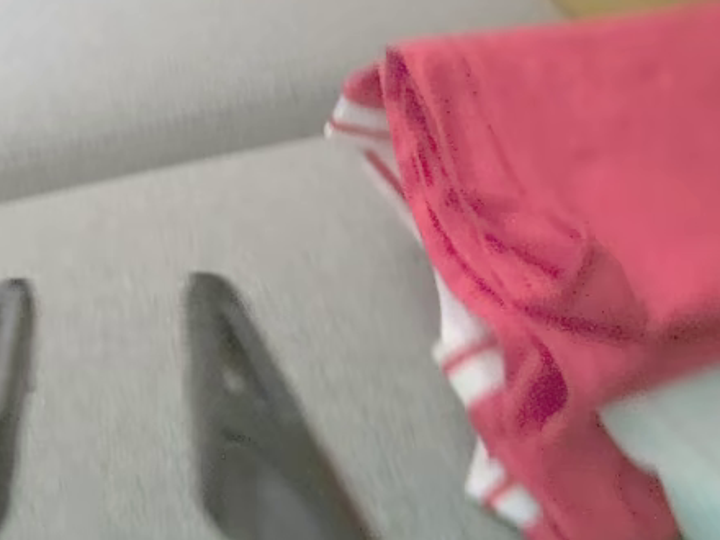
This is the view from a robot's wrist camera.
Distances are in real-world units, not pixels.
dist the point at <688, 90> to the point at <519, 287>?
79 mm

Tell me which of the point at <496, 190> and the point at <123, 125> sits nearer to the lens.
The point at <496, 190>

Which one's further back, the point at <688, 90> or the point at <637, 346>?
The point at <688, 90>

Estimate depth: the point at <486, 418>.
207 mm

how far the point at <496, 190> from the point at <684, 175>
42 mm

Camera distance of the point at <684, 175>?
225 mm

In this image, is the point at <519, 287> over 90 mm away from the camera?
Yes

